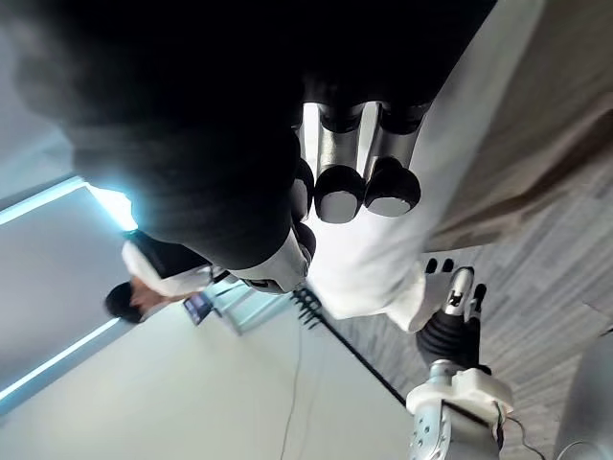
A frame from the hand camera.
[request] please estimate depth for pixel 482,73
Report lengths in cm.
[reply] 14.2
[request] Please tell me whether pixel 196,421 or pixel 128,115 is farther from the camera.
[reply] pixel 196,421
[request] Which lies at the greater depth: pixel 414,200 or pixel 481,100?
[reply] pixel 481,100
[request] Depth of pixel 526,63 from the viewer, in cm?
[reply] 15.2
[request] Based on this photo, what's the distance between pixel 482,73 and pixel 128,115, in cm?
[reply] 16.5
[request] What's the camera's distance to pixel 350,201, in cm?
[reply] 11.9
